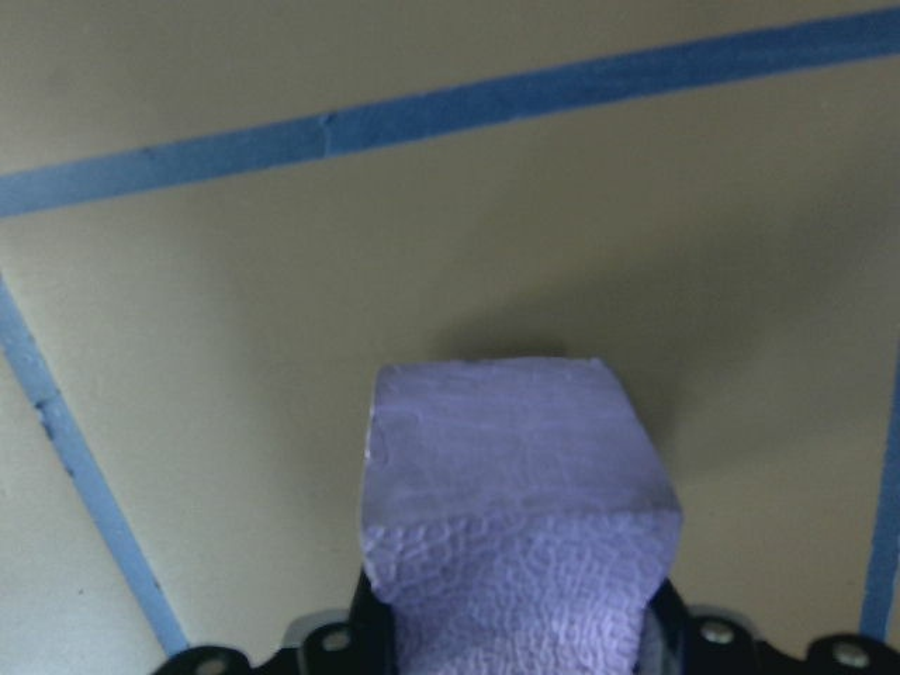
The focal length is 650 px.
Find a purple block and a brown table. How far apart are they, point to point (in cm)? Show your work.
Purple block: at (512, 515), depth ≈ 11.1 cm
Brown table: at (422, 239), depth ≈ 16.4 cm
Difference in the image plane ≈ 5.8 cm
Depth difference = 16.4 - 11.1 = 5.3 cm
Distance = √(difference in the image plane² + depth difference²) = √(5.8² + 5.3²) = 7.9 cm
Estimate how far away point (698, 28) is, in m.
0.142
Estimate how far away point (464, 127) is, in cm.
15.2
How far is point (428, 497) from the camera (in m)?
0.116
